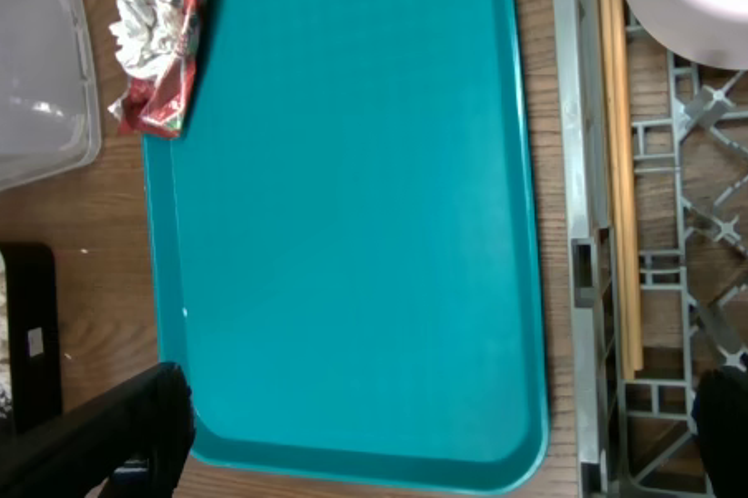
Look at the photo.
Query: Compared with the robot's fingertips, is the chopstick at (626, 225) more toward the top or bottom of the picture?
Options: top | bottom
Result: top
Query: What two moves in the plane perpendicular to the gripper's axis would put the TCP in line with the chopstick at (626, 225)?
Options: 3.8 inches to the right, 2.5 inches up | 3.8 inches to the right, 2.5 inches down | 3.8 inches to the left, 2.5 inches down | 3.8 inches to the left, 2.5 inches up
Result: 3.8 inches to the right, 2.5 inches down
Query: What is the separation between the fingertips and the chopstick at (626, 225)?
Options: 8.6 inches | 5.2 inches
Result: 8.6 inches
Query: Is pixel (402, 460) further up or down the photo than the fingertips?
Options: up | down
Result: down
